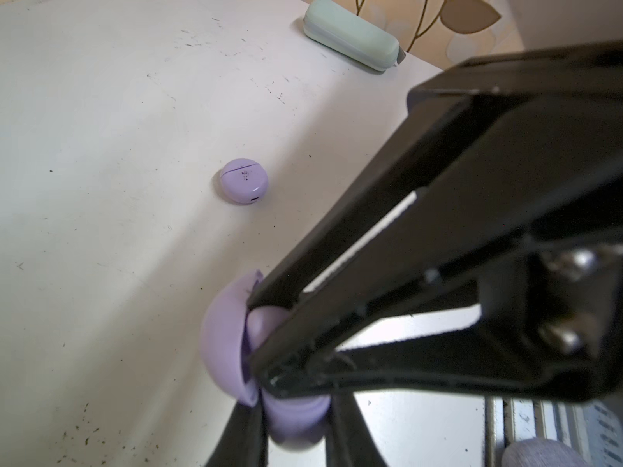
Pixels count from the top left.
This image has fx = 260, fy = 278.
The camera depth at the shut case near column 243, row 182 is 26.0 cm.
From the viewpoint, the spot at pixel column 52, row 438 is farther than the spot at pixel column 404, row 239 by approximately 10.0 cm.
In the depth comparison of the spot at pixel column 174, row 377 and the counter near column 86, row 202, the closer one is the spot at pixel column 174, row 377.
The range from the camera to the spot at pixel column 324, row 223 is 7.4 cm.
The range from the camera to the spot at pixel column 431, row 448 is 21.0 cm.
